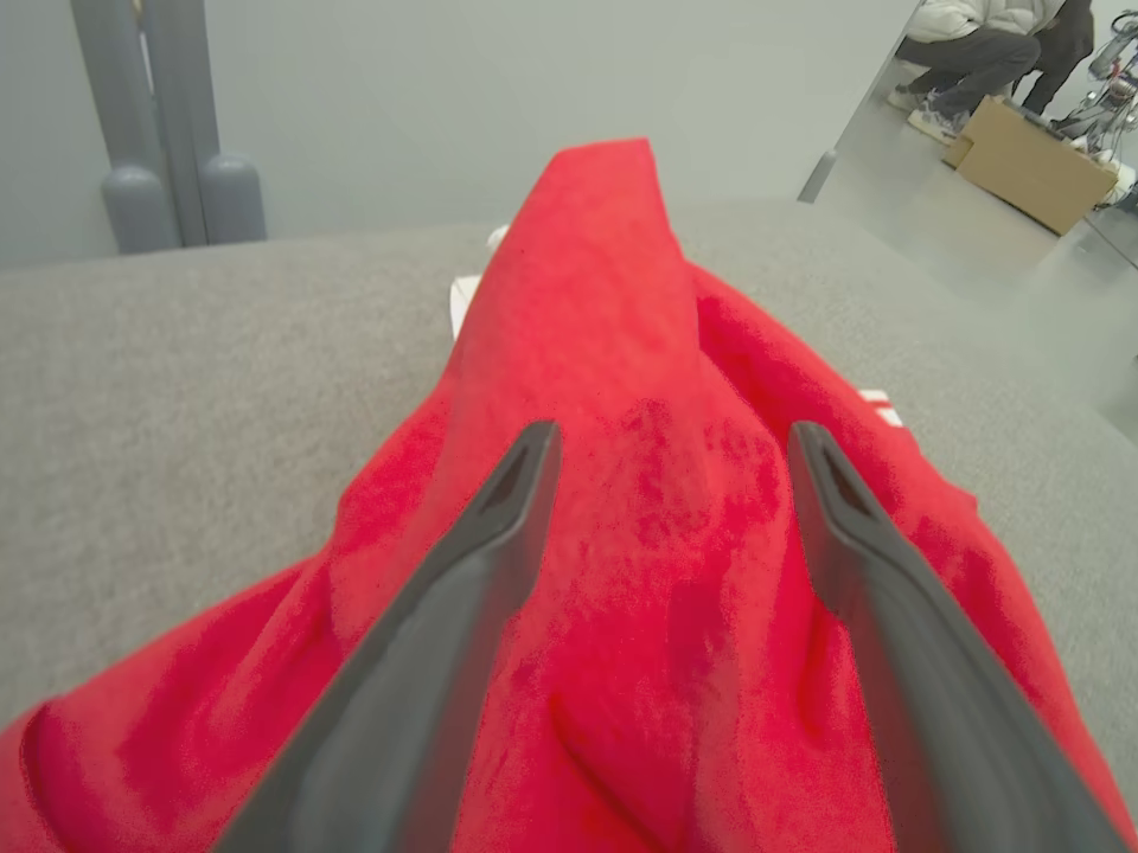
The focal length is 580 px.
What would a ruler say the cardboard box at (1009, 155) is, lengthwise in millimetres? About 593 millimeters, I think.
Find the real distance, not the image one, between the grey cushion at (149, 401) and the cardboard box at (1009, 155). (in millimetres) Roughly 2837 millimeters in a straight line.
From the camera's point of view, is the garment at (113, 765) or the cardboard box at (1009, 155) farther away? The cardboard box, by depth.
